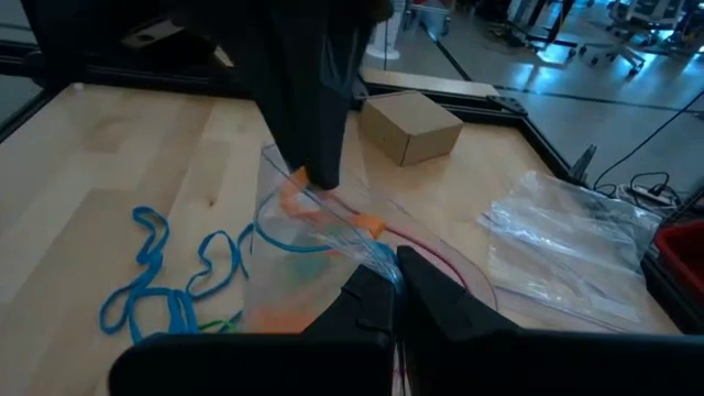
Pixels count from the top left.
Operator: Please tell me the depth of pixel (125, 226) as seen from the camera.
a) 67 cm
b) 34 cm
Robot: b) 34 cm
Operator: Okay, pixel (76, 339) versus pixel (543, 41): which one's closer to the camera?
a) pixel (76, 339)
b) pixel (543, 41)
Robot: a) pixel (76, 339)
Operator: What distance separates pixel (246, 232) from the camera?
a) 130 cm
b) 36 cm
c) 69 cm
Robot: b) 36 cm
Operator: Guess how far pixel (250, 33) is from the lens.
a) 6 cm
b) 24 cm
c) 12 cm
Robot: c) 12 cm
Operator: Give the depth of pixel (320, 132) relative to the camera.
a) 7 cm
b) 12 cm
Robot: b) 12 cm
Operator: How much distance separates the camera from pixel (502, 69)?
a) 470 cm
b) 1022 cm
c) 319 cm
d) 693 cm
Robot: c) 319 cm
